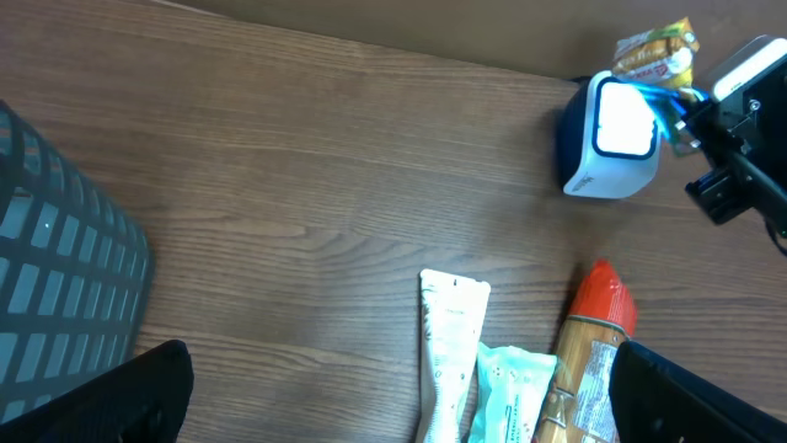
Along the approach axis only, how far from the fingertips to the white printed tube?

Around 10.7 inches forward.

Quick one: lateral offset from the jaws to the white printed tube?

2.5 inches to the right to line up with the white printed tube.

